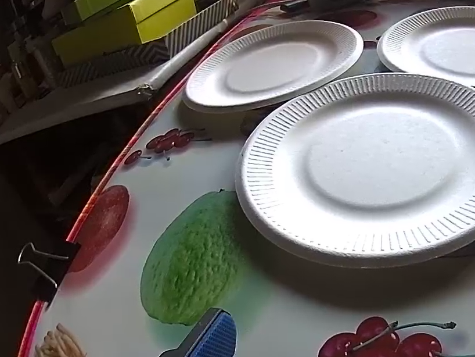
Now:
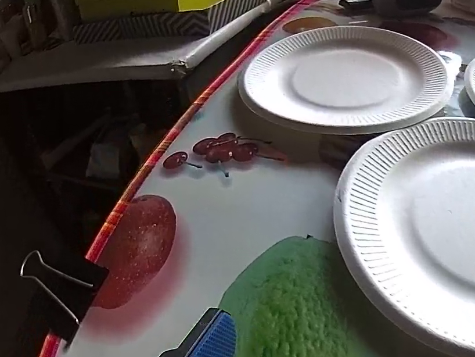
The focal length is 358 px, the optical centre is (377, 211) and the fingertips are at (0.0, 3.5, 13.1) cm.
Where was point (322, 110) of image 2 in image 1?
[248, 96]
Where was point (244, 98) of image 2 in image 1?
[185, 100]
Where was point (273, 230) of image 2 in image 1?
[196, 191]
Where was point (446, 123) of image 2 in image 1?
[349, 82]
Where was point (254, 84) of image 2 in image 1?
[194, 88]
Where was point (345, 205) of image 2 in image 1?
[245, 162]
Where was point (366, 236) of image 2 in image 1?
[259, 182]
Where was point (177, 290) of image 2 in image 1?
[126, 246]
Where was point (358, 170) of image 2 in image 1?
[261, 132]
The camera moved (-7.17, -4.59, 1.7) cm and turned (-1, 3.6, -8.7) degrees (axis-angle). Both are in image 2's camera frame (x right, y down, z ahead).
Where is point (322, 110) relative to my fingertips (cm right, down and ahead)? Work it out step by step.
In image 1: (248, 96)
Lens distortion: too large to triangulate
Depth by eye ≈ 25.4 cm
Right of the camera ≈ -4.0 cm
Down from the camera ≈ -7.4 cm
Offset = (right, down, depth) - fingertips = (-4.0, -7.4, 25.4) - (0.0, 3.5, 13.1) = (-4.0, -10.9, 12.3) cm
Between the fingers? no
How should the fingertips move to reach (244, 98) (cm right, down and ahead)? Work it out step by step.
In image 1: (185, 100)
Lens distortion: too large to triangulate
Depth by eye ≈ 24.8 cm
Right of the camera ≈ -10.1 cm
Down from the camera ≈ -8.5 cm
Offset = (right, down, depth) - fingertips = (-10.1, -8.5, 24.8) - (0.0, 3.5, 13.1) = (-10.1, -12.0, 11.7) cm
Between the fingers? no
